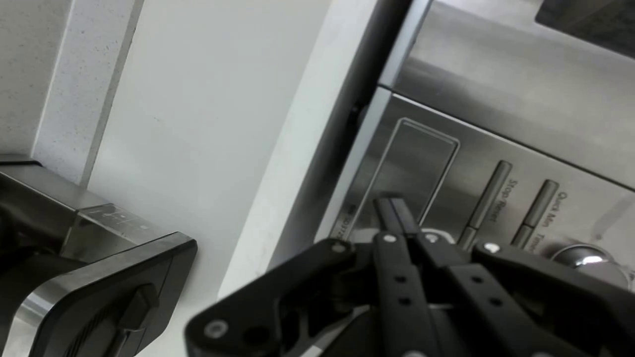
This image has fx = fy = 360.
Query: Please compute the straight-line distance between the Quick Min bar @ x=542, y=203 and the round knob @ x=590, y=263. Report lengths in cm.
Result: About 3.1 cm.
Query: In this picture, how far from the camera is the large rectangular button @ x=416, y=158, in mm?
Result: Close to 175 mm.
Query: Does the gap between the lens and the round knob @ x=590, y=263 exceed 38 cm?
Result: No
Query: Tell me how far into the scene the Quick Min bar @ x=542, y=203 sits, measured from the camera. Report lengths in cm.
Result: About 16.7 cm.
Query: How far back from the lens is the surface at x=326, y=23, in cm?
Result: Around 16.4 cm.
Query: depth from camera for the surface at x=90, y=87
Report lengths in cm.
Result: Estimated at 58.2 cm.
